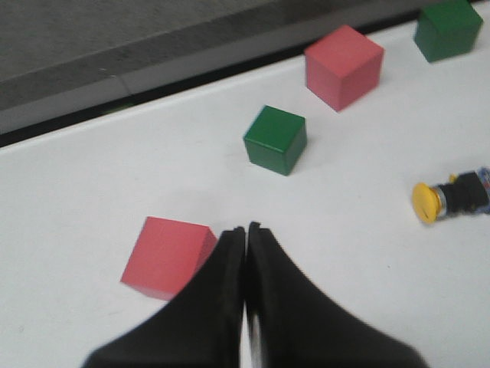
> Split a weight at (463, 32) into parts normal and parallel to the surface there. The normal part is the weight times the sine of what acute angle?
0°
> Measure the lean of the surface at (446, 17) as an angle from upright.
89°
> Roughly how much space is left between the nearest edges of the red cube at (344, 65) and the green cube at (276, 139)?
2.1 inches
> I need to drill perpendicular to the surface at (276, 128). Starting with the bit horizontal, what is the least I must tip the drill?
89°
